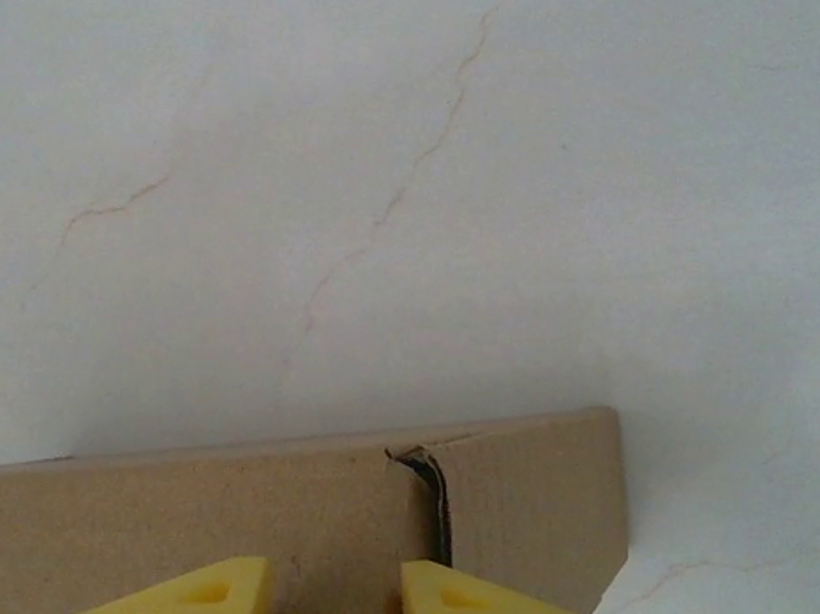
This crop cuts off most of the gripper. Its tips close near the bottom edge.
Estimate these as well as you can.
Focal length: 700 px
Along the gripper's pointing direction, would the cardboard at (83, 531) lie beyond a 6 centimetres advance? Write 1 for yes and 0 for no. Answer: 0
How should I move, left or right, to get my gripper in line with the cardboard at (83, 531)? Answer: left
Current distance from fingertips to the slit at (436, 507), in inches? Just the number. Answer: 0.7
